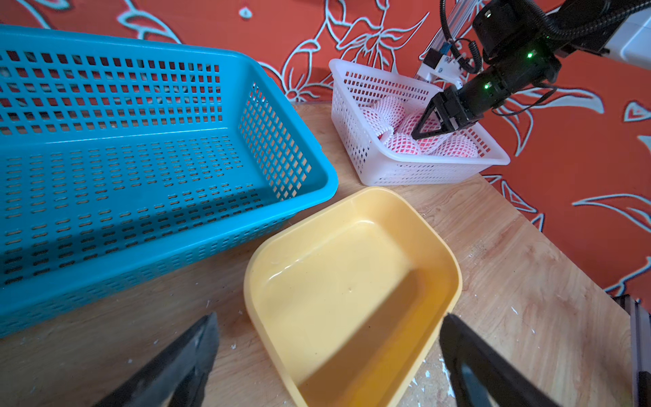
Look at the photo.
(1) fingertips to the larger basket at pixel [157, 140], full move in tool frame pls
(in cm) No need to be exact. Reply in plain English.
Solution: 24 centimetres left, 1 centimetre up and 25 centimetres forward from the fingertips.
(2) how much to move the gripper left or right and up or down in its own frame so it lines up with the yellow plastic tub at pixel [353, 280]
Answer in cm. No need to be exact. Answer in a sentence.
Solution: To center the yellow plastic tub at pixel [353, 280] on the tool axis, the gripper moves 3 centimetres right and 13 centimetres down.
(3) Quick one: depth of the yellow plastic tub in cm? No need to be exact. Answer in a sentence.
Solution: It's 29 centimetres away.
